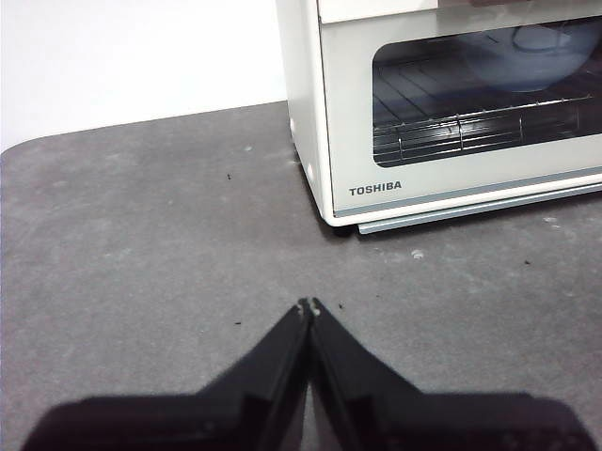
How far away does the oven at pixel (376, 187) sit from the point where this was shot? Report lengths in cm. No need to be exact.
33
Note to self: check how much farther the spot at (145, 223) is from the camera than the spot at (333, 163). Report lengths in cm. No need to be exact.
11
is the spot at (112, 28) further away than 27 cm from cam
Yes
How far back from the lens is the spot at (29, 103)? Report lengths in cm. No need to be exact.
67
How far does the spot at (390, 303) lie from the point of view of this shot? Report lengths in cm. No need to be exact.
30
